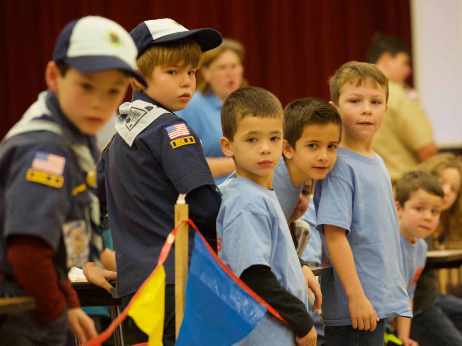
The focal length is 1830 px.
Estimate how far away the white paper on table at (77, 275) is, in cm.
416.9
